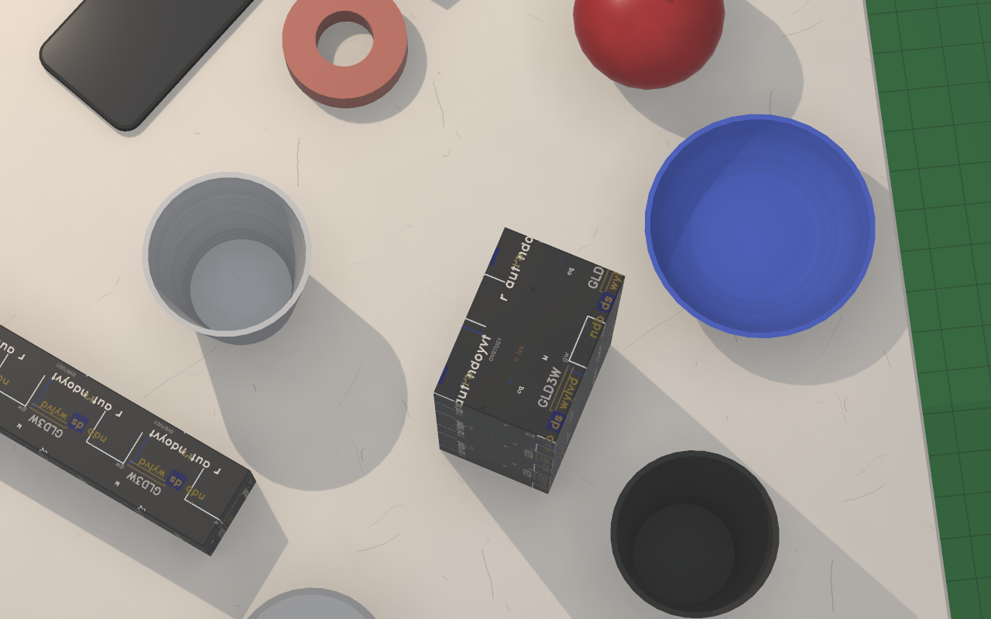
Does the spot at <367, 427> sit beyond the 3 m mark from the camera? Format: JSON
Answer:
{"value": false}
Estimate the real-world distance between the cup near <694, 534> and the bowl near <759, 226>. I need it in metres. Format: JSON
Answer:
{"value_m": 0.17}
Depth estimate for the cup near <694, 534>, please. I need it in metres. Format: JSON
Answer:
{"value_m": 1.49}
hey which is further back, the spot at <280, 542> or the spot at <908, 268>
Format: JSON
Answer:
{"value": "spot at <908, 268>"}
The spot at <980, 608> and the spot at <526, 480>: which of them is farther from the lens? Format: JSON
Answer:
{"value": "spot at <980, 608>"}
Can you tell how far the box near <526, 360> is from the camera in metres? Format: JSON
Answer:
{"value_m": 1.34}
